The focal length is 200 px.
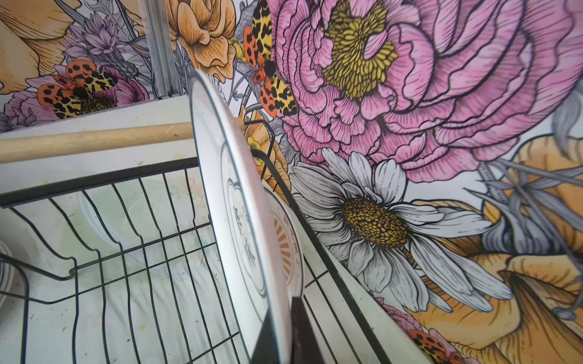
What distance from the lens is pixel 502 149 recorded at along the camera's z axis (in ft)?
0.629

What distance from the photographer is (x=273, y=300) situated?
0.065m

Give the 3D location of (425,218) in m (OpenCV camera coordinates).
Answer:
(0.184, 0.032, 0.268)

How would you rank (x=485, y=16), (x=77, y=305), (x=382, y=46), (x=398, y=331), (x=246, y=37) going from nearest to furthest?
(x=485, y=16), (x=382, y=46), (x=77, y=305), (x=246, y=37), (x=398, y=331)

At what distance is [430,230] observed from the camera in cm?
27.1

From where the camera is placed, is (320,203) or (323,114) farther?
(320,203)

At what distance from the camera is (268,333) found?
0.068 m

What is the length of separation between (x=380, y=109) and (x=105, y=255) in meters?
0.446

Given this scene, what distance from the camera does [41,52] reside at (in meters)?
0.404

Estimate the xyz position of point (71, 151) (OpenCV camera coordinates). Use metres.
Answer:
(-0.202, -0.037, 0.193)

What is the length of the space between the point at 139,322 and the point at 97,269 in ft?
0.339

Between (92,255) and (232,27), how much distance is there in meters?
0.418

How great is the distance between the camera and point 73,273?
11.70 inches

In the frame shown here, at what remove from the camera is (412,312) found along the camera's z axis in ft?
1.165

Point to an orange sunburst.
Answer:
(285, 249)

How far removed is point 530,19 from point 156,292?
1.595 feet

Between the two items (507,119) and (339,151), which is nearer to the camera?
(507,119)

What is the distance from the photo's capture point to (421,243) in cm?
28.7
